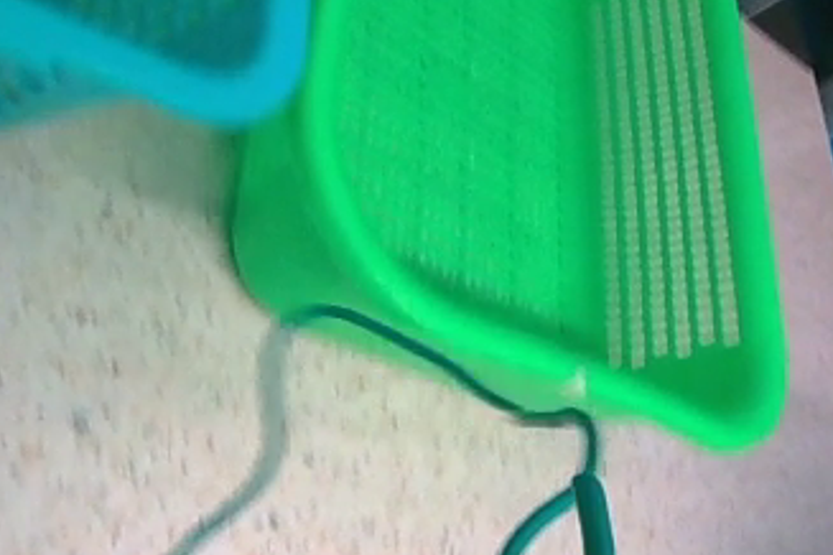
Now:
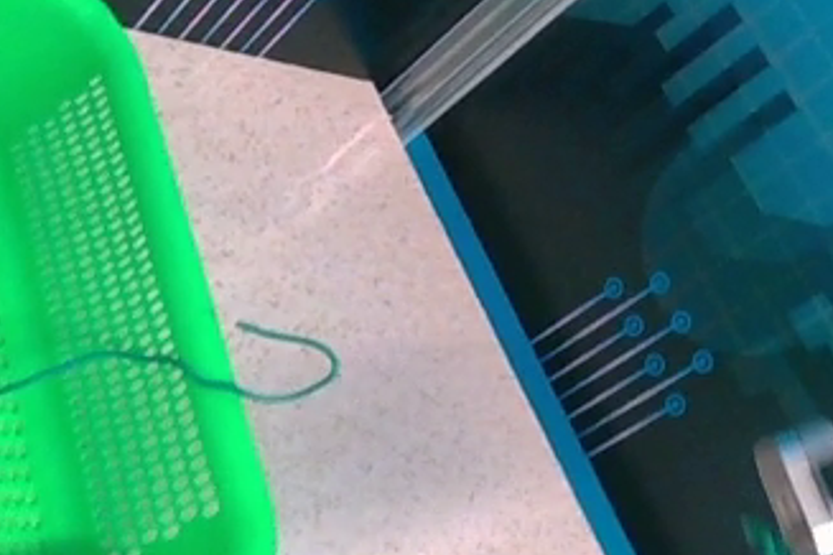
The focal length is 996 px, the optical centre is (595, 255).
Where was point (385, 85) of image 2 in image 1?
[823, 80]
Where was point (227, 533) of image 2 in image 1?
[745, 367]
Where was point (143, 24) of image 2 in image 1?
out of view
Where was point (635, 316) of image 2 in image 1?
out of view
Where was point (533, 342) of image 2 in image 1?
out of view
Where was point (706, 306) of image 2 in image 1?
out of view
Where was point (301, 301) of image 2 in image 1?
hidden
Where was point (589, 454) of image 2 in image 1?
out of view
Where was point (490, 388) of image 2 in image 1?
out of view
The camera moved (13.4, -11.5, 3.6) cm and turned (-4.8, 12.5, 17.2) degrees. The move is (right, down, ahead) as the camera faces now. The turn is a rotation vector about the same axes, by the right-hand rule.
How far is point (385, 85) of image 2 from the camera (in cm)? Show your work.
Same point in image 1: (823, 80)
Lens distortion: small
Without the rotation = (823, 80) rotated by (4.8, -12.5, -17.2) degrees = (533, -30)
Disparity in x = 533 − 385 = 148 px
Pixels from centre = 533 − 595 = -62 px
Depth = (focal length × move right − pixels from centre × move ahead) ÷ disparity = (996 × 13.4 − (-62) × 3.6) ÷ 148 = (13346.4 − (-223.2)) ÷ 148 = 13569.6 ÷ 148 = 91.7 cm
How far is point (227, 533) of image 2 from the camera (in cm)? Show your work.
Same point in image 1: (745, 367)
Lens distortion: small
Without the rotation = (745, 367) rotated by (4.8, -12.5, -17.2) degrees = (543, 267)
Disparity in x = 543 − 227 = 316 px
Pixels from centre = 543 − 595 = -52 px
Depth = (focal length × move right − pixels from centre × move ahead) ÷ disparity = (996 × 13.4 − (-52) × 3.6) ÷ 316 = (13346.4 − (-187.2)) ÷ 316 = 13533.6 ÷ 316 = 42.8 cm
